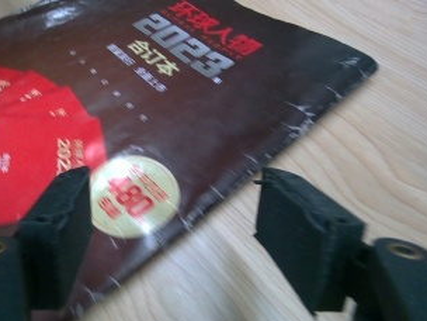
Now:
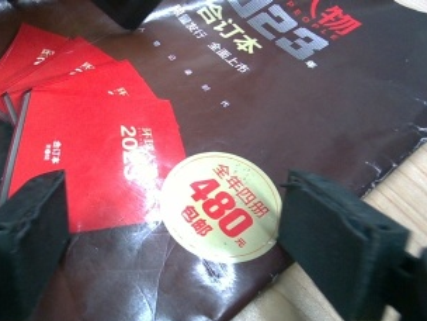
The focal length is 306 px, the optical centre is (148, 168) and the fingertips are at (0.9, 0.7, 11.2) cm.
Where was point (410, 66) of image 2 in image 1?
[293, 79]
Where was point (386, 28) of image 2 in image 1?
[281, 48]
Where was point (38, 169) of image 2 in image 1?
out of view
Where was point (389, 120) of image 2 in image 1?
[269, 122]
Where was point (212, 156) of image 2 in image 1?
[128, 159]
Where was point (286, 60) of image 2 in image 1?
[198, 78]
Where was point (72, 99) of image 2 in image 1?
[21, 120]
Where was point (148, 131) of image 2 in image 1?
[79, 143]
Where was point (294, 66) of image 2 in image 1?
[203, 83]
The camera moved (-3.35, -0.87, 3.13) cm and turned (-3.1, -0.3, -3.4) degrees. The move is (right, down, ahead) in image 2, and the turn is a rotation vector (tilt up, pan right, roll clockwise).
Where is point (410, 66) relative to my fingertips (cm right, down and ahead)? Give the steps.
In image 1: (293, 79)
Lens distortion: small
With the camera's turn undone = (293, 79) rotated by (3.1, 0.3, 3.4) degrees = (303, 70)
Shift in x = 303 − 410 = -107 px
Pixels from centre = 303 − 148 = 155 px
Depth = (focal length × move right − pixels from centre × move ahead) ÷ shift = (306 × (-3.35) − 155 × 3.13) ÷ (-107) = (-1025.1 − 485.15) ÷ (-107) = -1510.25 ÷ (-107) = 14.1 cm
Right of the camera ≈ 12.2 cm
Down from the camera ≈ -4.8 cm
From the fingertips = (right, down, depth) − fingertips = (12.2, -4.8, 14.1) − (0.9, 0.7, 11.2) = (11.3, -5.5, 2.9) cm
If I closed now, would that point be between the fingertips? no
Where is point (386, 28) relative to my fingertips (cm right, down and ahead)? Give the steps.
In image 1: (281, 48)
Lens distortion: small
With the camera's turn undone = (281, 48) rotated by (3.1, 0.3, 3.4) degrees = (293, 37)
Shift in x = 293 − 386 = -93 px
Pixels from centre = 293 − 148 = 145 px
Depth = (focal length × move right − pixels from centre × move ahead) ÷ shift = (306 × (-3.35) − 145 × 3.13) ÷ (-93) = (-1025.1 − 453.85) ÷ (-93) = -1478.95 ÷ (-93) = 15.9 cm
Right of the camera = (x − centre x) × depth ÷ focal length = (386 − 148) × 15.9 ÷ 306 = 12.4 cm
Down from the camera = (y − centre y) × depth ÷ focal length = (28 − 168) × 15.9 ÷ 306 = -7.3 cm
From the fingertips = (right, down, depth) − fingertips = (12.4, -7.3, 15.9) − (0.9, 0.7, 11.2) = (11.5, -8.0, 4.7) cm
If I closed now, would that point be between the fingertips? no
